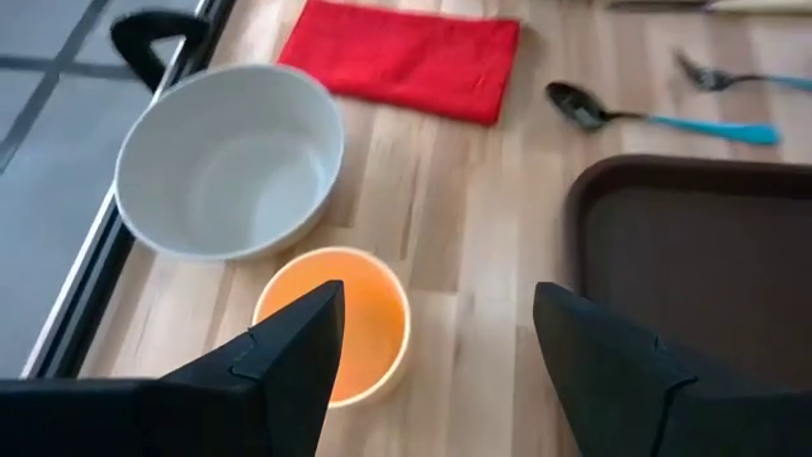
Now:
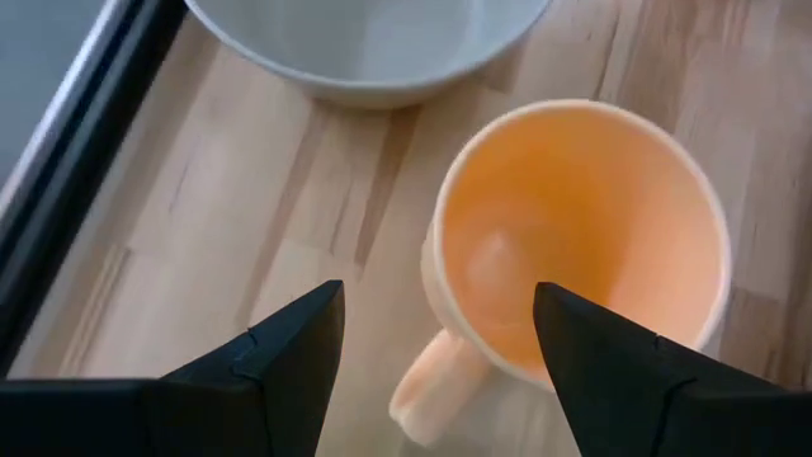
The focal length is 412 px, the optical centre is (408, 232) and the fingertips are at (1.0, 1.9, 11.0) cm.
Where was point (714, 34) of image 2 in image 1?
[482, 161]
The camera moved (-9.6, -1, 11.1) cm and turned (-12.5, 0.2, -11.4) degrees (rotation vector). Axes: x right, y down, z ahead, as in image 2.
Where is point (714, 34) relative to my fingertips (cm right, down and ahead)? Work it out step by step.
Same point in image 1: (482, 161)
Lens distortion: small
Without the rotation = (482, 161) rotated by (12.5, -0.2, 11.4) degrees = (508, 81)
Disparity in x = 508 - 714 = -206 px
Pixels from centre = 508 - 408 = 100 px
Depth = (focal length * move right - pixels from centre * move ahead) / disparity = (412 * (-9.6) - 100 * 11.1) / (-206) = (-3955.2 - 1110) / (-206) = -5065.2 / (-206) = 24.6 cm
Right of the camera ~ 18.5 cm
Down from the camera ~ -12.0 cm
From the fingertips = (right, down, depth) - fingertips = (18.5, -12.0, 24.6) - (1.0, 1.9, 11.0) = (17.5, -13.9, 13.6) cm
Is that point where the fingertips would close? no
